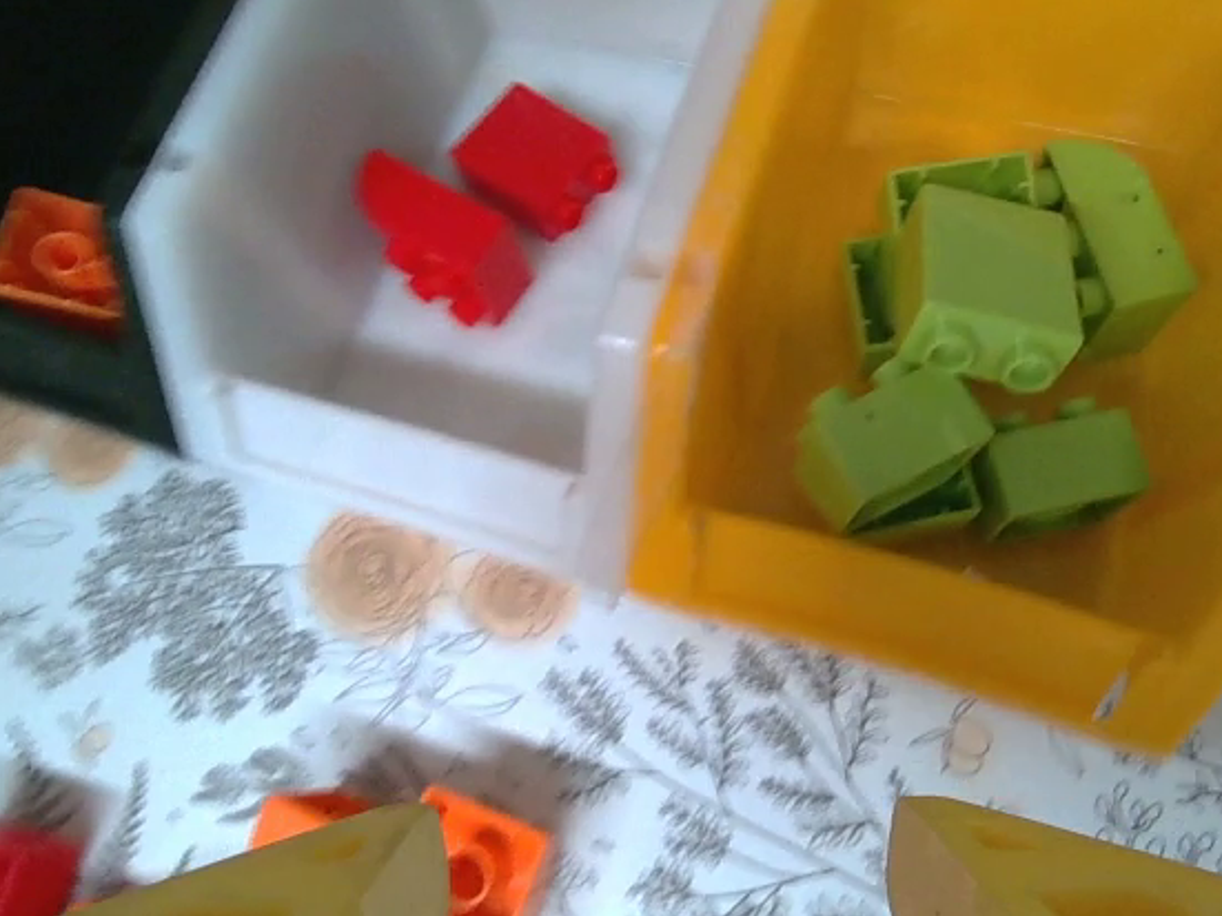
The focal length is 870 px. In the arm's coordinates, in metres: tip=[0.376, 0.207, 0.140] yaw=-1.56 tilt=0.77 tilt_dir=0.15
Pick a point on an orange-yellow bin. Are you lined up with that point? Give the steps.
Orange-yellow bin: at (897, 602)
Going straight down, the gripper lands at: (736, 818)
Offset right in the picture ≈ 0.037 m
Offset up in the picture ≈ 0.043 m
Picture right, in the arm's axes = (cos(yaw), sin(yaw)) = (cos(-1.56), sin(-1.56)) = (0.011, -1.000)
Picture up, in the arm's axes = (-sin(yaw), cos(yaw)) = (1.000, 0.011)
Move = offset right · picture right + offset up · picture up = 0.037 · (0.011, -1.000) + 0.043 · (1.000, 0.011) = (0.043, -0.037) m
Target = tip + move = (0.376, 0.207) + (0.043, -0.037) = (0.419, 0.170) m
Distance to move = √(0.043² + (-0.037)²) = 0.057 m
Lined up (within 0.02 m)? 0.057 ≥ 0.02, so no
